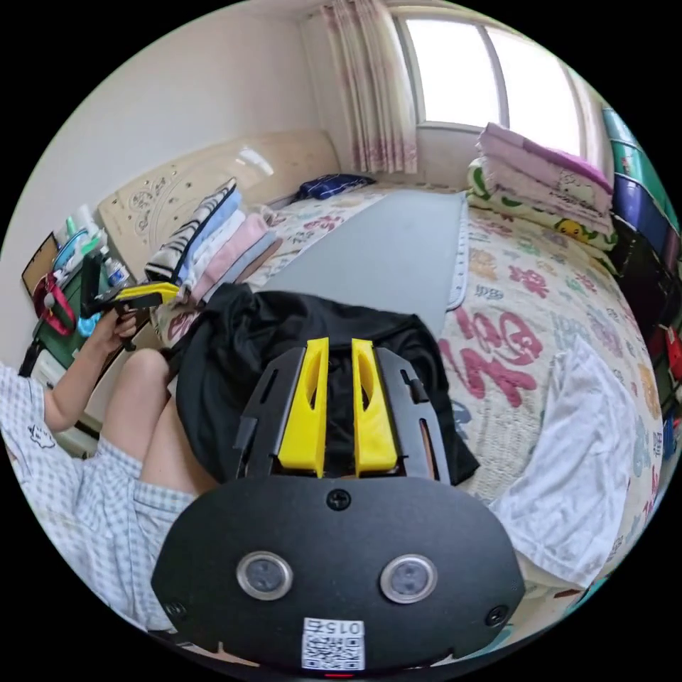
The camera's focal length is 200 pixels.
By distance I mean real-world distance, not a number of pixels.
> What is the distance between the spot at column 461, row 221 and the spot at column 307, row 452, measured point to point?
Approx. 42.5 inches
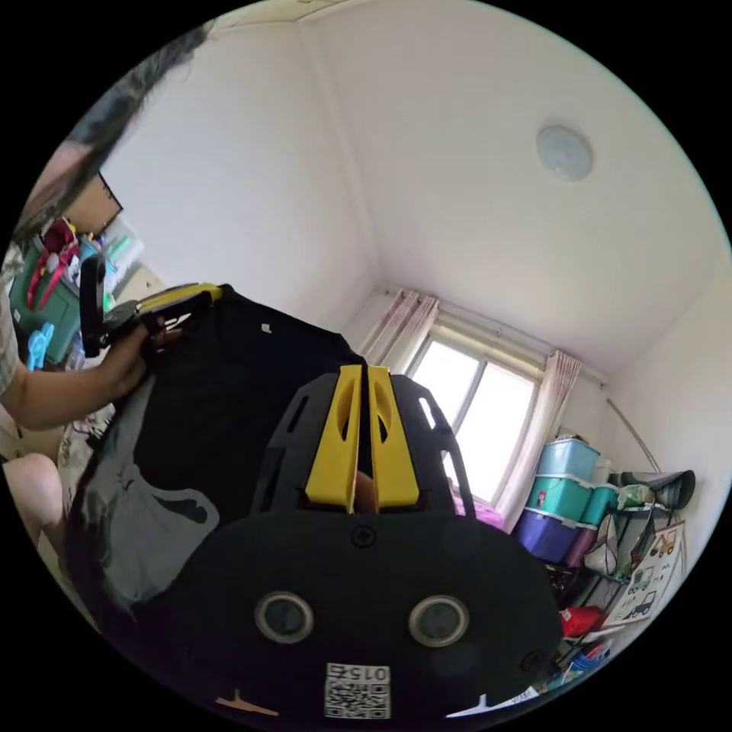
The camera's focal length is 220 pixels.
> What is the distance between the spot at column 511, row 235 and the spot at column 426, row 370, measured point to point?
Approx. 73.9 inches
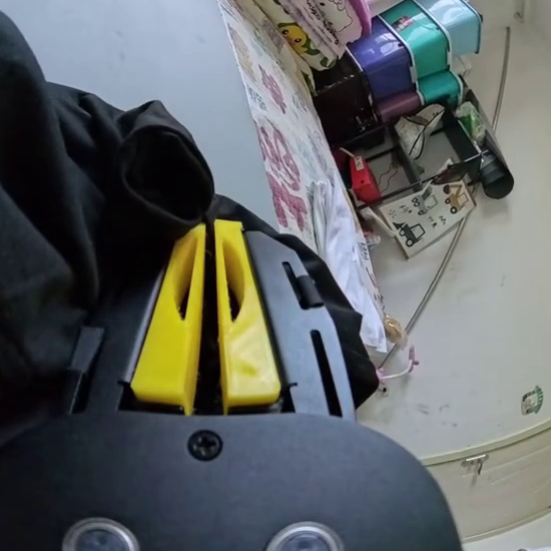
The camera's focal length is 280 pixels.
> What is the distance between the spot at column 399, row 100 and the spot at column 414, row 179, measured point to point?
Approx. 25.0 inches
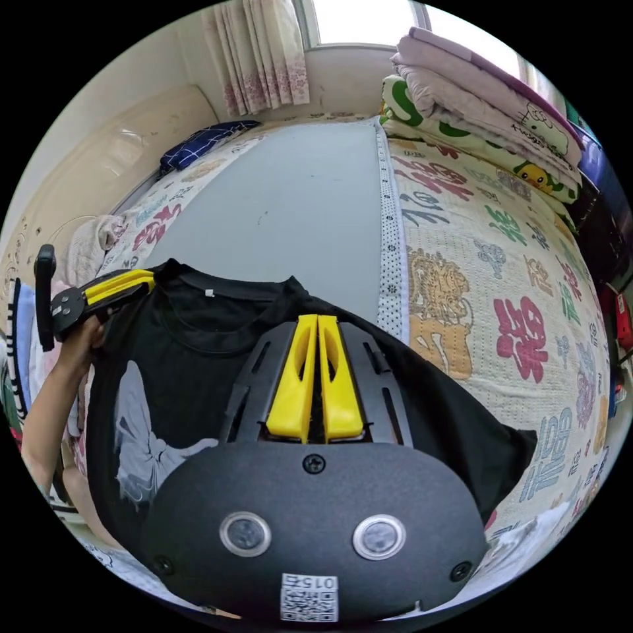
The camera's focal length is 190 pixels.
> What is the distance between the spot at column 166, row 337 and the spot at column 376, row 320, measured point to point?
Approx. 12.1 inches
